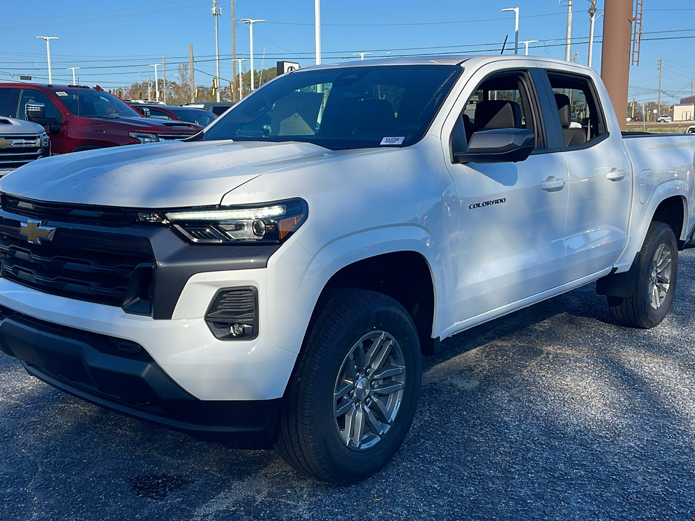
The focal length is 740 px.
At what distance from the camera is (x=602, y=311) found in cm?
609

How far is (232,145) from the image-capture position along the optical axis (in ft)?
12.1

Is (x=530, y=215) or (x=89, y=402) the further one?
(x=530, y=215)

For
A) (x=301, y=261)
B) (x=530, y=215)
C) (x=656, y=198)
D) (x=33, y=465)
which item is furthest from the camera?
(x=656, y=198)

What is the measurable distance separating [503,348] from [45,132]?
7.10 metres

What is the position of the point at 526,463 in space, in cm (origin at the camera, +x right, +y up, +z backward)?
(80, -91, -335)

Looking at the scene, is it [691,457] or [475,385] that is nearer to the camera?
[691,457]

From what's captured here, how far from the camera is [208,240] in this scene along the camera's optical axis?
264 cm

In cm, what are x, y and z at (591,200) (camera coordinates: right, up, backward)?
(149, 37, -458)

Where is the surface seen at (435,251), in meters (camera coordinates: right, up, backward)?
(0.40, 0.04, -3.35)

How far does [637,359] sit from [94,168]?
3.62m

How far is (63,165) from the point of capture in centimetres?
321

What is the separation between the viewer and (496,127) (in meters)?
4.41

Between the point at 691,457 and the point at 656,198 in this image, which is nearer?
the point at 691,457

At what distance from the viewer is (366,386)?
123 inches

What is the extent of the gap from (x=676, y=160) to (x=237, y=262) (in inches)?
165

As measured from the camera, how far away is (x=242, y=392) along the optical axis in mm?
2643

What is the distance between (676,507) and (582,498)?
1.16 feet

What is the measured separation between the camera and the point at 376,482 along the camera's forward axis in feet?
10.4

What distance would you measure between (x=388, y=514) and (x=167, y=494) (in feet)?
2.96

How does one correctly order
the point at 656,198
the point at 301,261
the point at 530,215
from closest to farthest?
1. the point at 301,261
2. the point at 530,215
3. the point at 656,198

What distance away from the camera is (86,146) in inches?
424

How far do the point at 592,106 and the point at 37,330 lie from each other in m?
3.87
